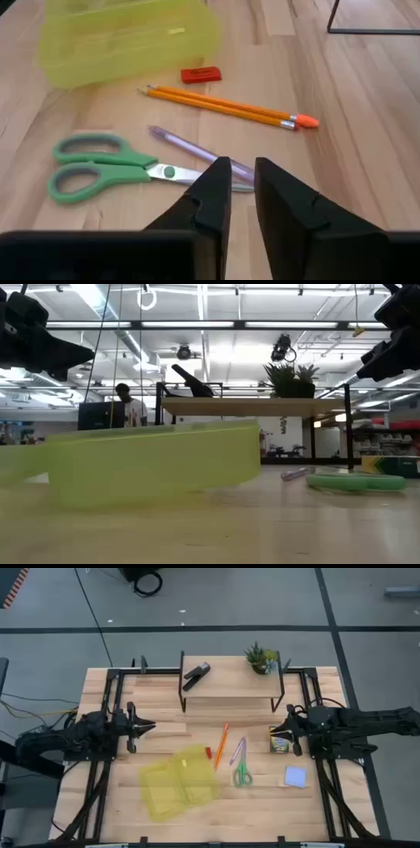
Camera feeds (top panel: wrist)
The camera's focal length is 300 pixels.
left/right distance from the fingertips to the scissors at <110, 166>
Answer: 108 millimeters left
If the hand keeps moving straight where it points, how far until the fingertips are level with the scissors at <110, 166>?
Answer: 140 millimeters
